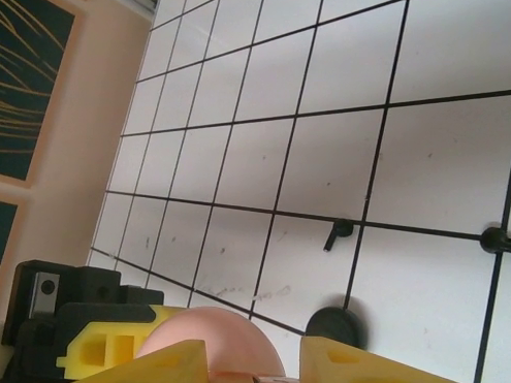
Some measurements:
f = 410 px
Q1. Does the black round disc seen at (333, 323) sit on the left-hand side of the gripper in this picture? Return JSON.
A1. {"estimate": false}

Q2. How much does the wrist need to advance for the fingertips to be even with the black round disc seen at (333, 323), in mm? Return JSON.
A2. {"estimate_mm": 169}

